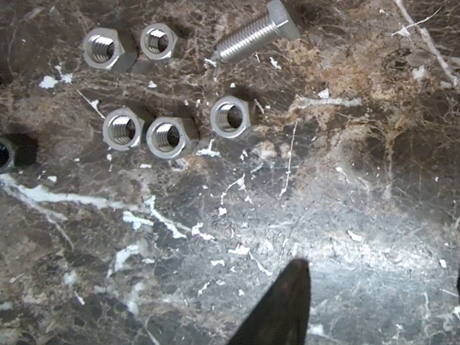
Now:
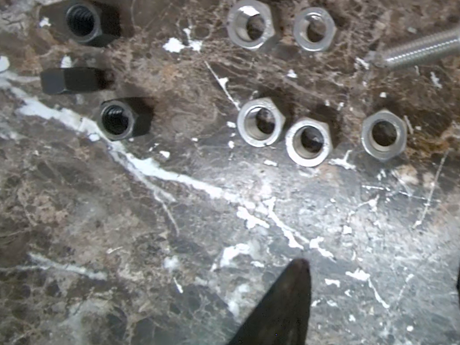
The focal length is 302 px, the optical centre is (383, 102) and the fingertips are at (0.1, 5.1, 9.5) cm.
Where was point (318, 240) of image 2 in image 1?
[198, 226]
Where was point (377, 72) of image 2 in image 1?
[224, 67]
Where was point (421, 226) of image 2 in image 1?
[286, 192]
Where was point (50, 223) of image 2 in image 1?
out of view
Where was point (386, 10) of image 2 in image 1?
[222, 14]
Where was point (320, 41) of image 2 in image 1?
[164, 50]
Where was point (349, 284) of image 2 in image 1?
[232, 260]
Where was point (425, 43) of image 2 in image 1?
[246, 33]
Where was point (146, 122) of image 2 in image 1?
[31, 153]
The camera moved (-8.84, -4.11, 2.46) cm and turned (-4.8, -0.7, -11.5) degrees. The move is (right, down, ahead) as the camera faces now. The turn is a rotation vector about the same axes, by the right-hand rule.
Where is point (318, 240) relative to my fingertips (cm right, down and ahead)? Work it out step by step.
Match in image 1: (198, 226)
Lens distortion: small
Corrected for the turn = (198, 226) rotated by (4.8, 0.7, 11.5) degrees = (190, 159)
Parallax in x = 190 - 318 = -128 px
Pixels from centre = 190 - 383 = -193 px
Depth = (focal length * move right - pixels from centre * move ahead) / parallax = (302 * (-8.84) - (-193) * 2.46) / (-128) = (-2669.68 - (-474.78)) / (-128) = -2194.9 / (-128) = 17.1 cm
Right of the camera: about -3.7 cm
Down from the camera: about 7.3 cm
From the fingertips = (right, down, depth) - fingertips = (-3.7, 7.3, 17.1) - (0.1, 5.1, 9.5) = (-3.8, 2.2, 7.6) cm
Would the fingertips close on that exact spot? no
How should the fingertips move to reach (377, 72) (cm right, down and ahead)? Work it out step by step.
Match in image 1: (224, 67)
Lens distortion: small
Corrected for the turn = (224, 67) rotated by (4.8, 0.7, 11.5) degrees = (239, 10)
Parallax in x = 239 - 377 = -138 px
Pixels from centre = 239 - 383 = -144 px
Depth = (focal length * move right - pixels from centre * move ahead) / parallax = (302 * (-8.84) - (-144) * 2.46) / (-138) = (-2669.68 - (-354.24)) / (-138) = -2315.44 / (-138) = 16.8 cm
Right of the camera = (x - centre x) * depth / focal length = (377 - 383) * 16.8 / 302 = -0.3 cm
Down from the camera = (y - centre y) * depth / focal length = (72 - 102) * 16.8 / 302 = -1.7 cm
From the fingertips = (right, down, depth) - fingertips = (-0.3, -1.7, 16.8) - (0.1, 5.1, 9.5) = (-0.4, -6.8, 7.3) cm
Would the fingertips close on that exact spot? no
